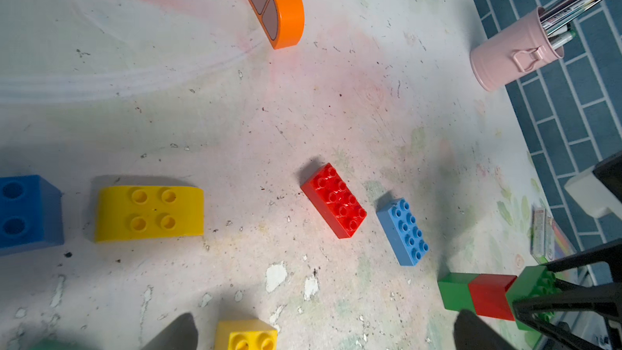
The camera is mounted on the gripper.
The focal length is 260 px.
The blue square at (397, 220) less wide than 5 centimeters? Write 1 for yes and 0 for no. 1
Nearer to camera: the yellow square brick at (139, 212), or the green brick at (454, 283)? the yellow square brick
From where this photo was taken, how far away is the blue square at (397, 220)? roughly 28.7 centimeters
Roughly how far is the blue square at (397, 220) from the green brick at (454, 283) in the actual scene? roughly 10.5 centimeters
